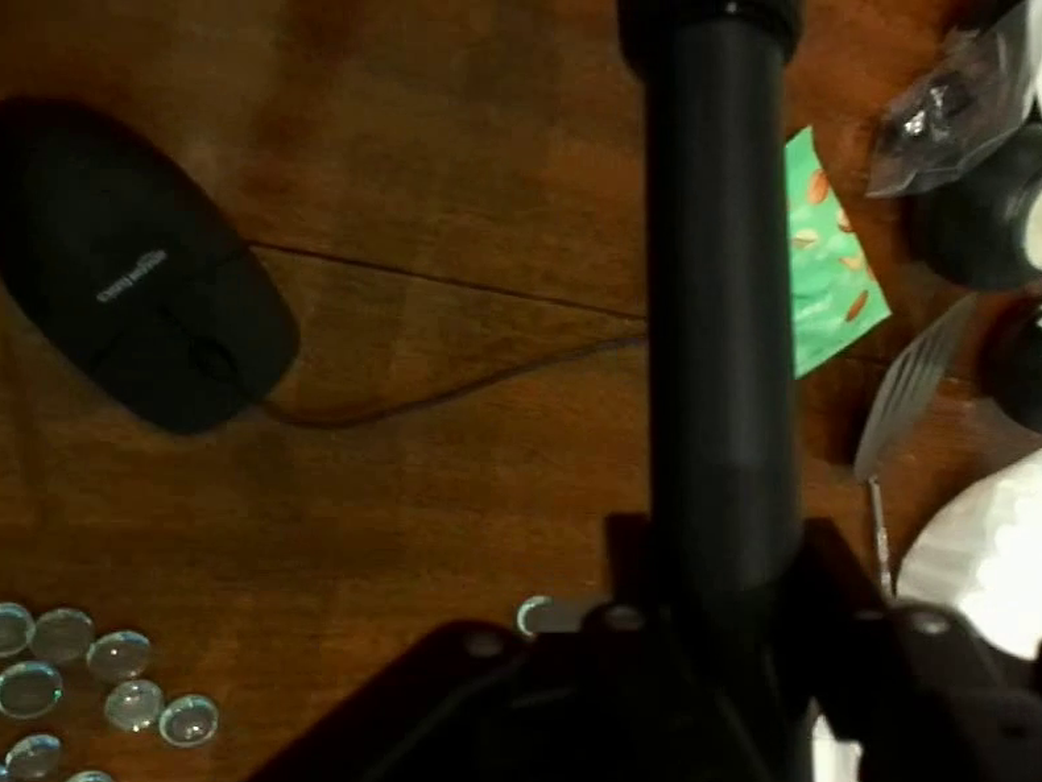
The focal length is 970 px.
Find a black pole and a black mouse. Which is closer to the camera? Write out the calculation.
Black pole: pixel (706, 48), depth ~ 15.5 cm
Black mouse: pixel (131, 272), depth ~ 26.5 cm
Depths: 15.5 < 26.5
Answer: black pole
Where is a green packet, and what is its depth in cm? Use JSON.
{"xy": [840, 307], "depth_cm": 39.4}
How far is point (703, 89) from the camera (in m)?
0.154
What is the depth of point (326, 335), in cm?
32.8
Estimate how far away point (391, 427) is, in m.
0.353
